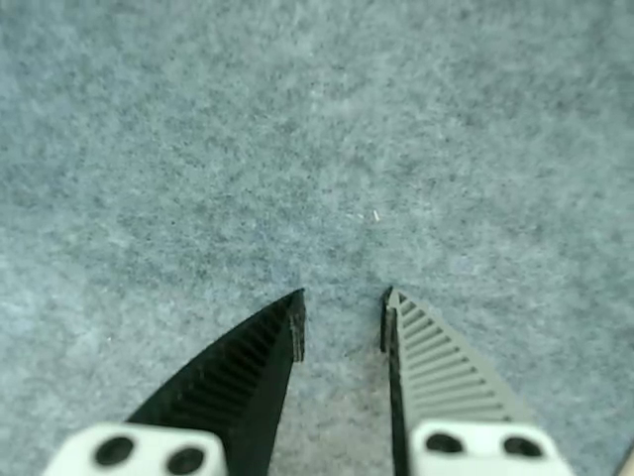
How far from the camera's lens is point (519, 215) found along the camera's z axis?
11.2 centimetres

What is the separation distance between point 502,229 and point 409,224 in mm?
23

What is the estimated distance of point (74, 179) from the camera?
0.111 meters

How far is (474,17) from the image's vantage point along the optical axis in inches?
3.94

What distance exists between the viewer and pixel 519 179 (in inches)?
4.30

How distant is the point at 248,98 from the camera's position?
0.345ft

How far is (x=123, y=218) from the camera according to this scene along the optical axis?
0.371ft

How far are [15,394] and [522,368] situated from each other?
0.142m

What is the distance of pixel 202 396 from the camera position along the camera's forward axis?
8.5 cm

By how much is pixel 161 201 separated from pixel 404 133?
0.062 meters

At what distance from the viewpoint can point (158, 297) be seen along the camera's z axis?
0.389 feet

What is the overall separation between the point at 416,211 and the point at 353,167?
0.019 meters

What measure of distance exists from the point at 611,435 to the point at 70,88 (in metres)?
0.172

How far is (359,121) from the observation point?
0.106m

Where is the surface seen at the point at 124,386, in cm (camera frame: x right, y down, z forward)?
(-5.4, 4.2, 12.6)

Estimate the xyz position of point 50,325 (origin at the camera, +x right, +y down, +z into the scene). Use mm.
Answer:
(-72, 24, 121)

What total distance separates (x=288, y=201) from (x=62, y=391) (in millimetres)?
84

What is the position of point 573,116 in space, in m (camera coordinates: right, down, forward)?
(0.060, -0.028, 0.105)
